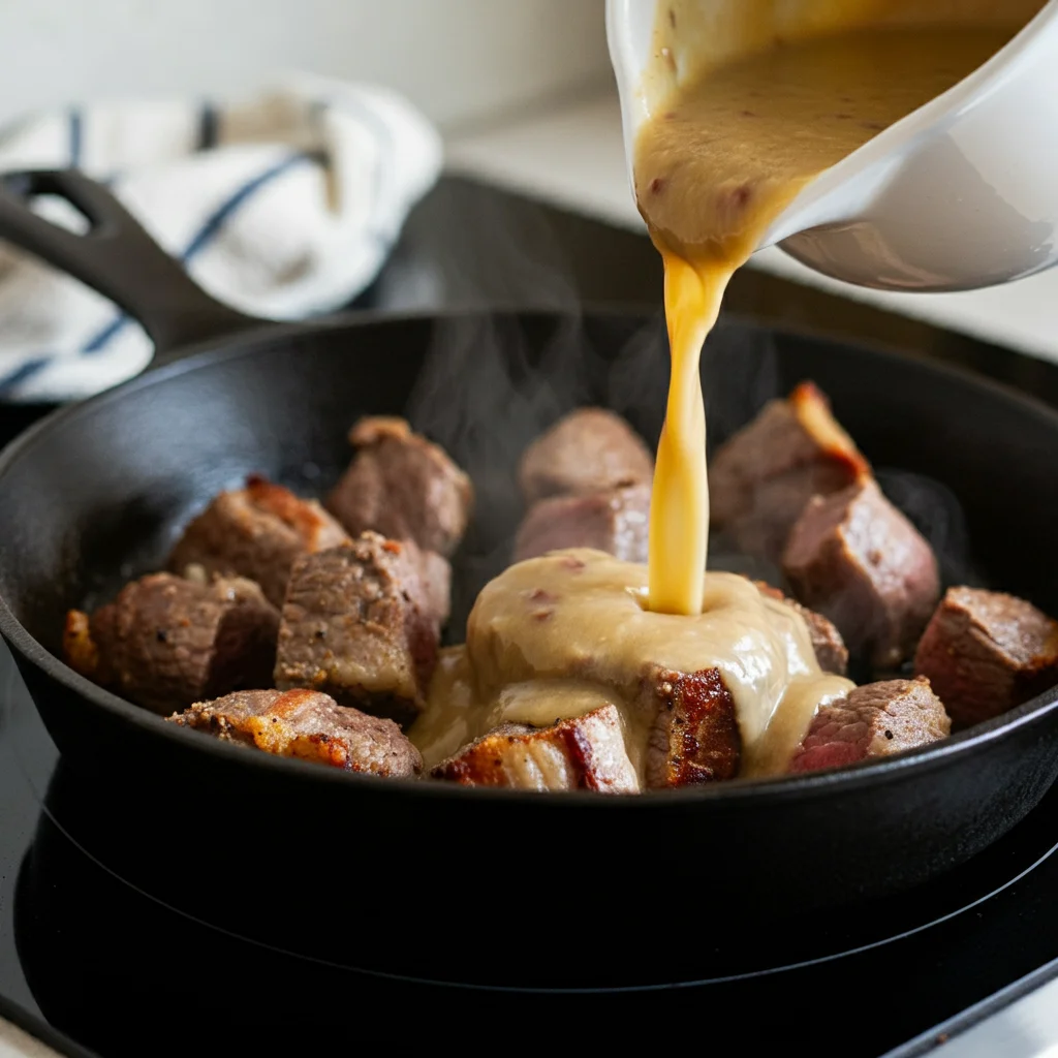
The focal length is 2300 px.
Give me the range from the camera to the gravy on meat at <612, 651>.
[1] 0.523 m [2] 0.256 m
[1]
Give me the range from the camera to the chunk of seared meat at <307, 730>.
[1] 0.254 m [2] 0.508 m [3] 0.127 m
[2]
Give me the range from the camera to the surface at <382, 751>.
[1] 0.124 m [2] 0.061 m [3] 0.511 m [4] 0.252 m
[3]
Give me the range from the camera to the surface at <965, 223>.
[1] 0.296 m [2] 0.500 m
[2]
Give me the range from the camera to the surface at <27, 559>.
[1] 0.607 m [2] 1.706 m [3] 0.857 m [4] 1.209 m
[1]
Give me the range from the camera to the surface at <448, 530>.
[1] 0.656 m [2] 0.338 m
[1]
